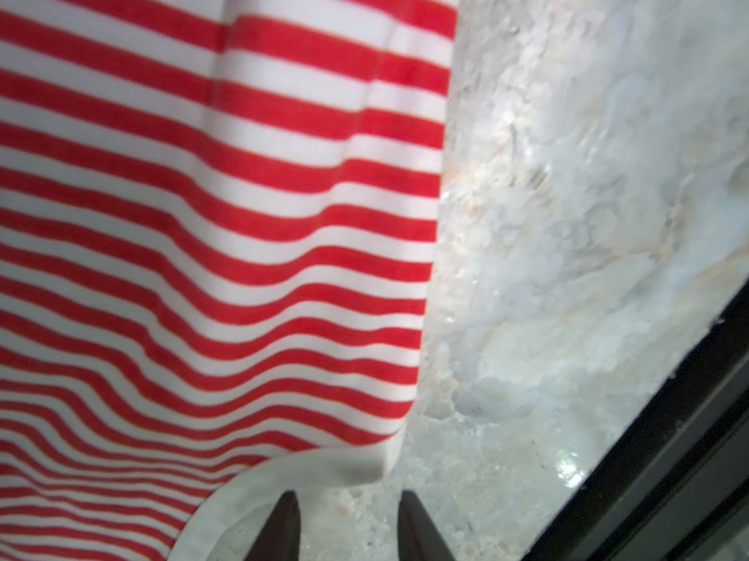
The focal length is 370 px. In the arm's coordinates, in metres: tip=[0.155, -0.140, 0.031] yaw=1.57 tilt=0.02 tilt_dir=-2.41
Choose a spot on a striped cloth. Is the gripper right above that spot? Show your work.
Striped cloth: pixel (132, 150)
Going straight down, the gripper lands at: (347, 437)
Error right in the image ≈ -0.048 m
Error up in the image ≈ 0.078 m
Image right, in the arm's axes = (cos(yaw), sin(yaw)) = (cos(1.57), sin(1.57)) = (0.001, 1.000)
Image up, in the arm's axes = (-sin(yaw), cos(yaw)) = (-1.000, 0.001)
Move = error right * image right + error up * image up = -0.048 * (0.001, 1.000) + 0.078 * (-1.000, 0.001) = (-0.078, -0.048) m
New position = tip + move = (0.155, -0.140) + (-0.078, -0.048) = (0.077, -0.188) m
Distance to move = sqrt((-0.078)^2 + (-0.048)^2) = 0.092 m
Lined up (within 0.02 m)? 0.092 >= 0.02, so no
